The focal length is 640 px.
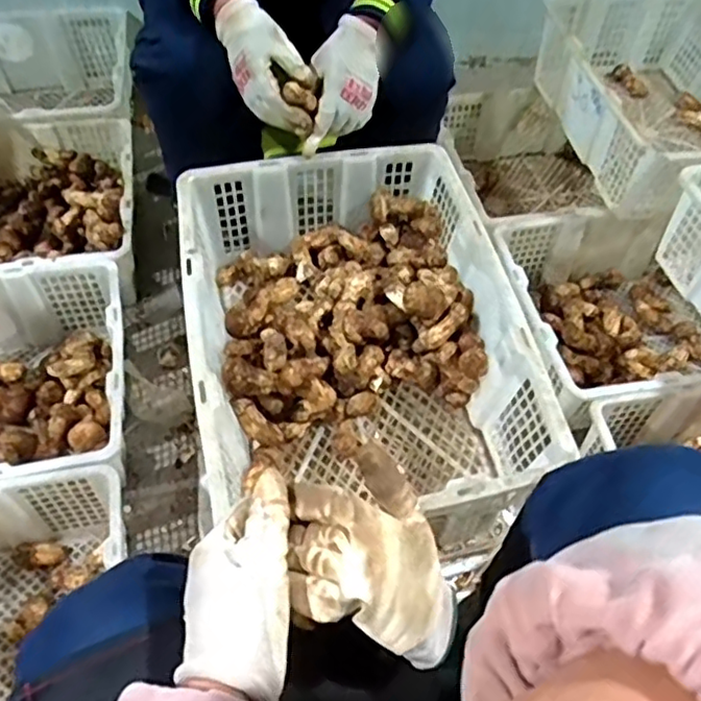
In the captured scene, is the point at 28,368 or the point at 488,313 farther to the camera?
the point at 28,368

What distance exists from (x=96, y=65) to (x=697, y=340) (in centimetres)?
138.9

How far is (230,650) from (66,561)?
662 millimetres

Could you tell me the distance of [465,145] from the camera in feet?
4.720

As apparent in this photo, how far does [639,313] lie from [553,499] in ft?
2.607

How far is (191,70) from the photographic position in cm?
82.7

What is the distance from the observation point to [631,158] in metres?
1.049

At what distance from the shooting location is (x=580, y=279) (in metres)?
1.257

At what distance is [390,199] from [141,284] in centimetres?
61.7

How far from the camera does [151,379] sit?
1.095 m

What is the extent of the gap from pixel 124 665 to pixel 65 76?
143.9cm

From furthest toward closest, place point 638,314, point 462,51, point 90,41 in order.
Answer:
point 462,51, point 90,41, point 638,314

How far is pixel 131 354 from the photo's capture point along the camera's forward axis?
1.123 meters

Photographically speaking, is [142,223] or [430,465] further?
[142,223]

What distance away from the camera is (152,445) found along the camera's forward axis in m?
1.029

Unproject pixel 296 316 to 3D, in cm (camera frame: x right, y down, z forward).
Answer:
(-6.5, -4.1, 77.6)

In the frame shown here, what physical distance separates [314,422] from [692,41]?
3.888 ft

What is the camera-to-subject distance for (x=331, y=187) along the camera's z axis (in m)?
0.869

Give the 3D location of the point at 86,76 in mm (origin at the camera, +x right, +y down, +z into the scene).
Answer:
(-602, -624, 1462)

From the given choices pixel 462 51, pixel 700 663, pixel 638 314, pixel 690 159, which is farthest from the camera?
pixel 462 51

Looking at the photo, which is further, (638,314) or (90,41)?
(90,41)

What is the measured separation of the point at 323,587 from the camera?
0.400 metres

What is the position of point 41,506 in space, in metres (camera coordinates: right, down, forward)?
(-0.421, 0.212, 0.875)
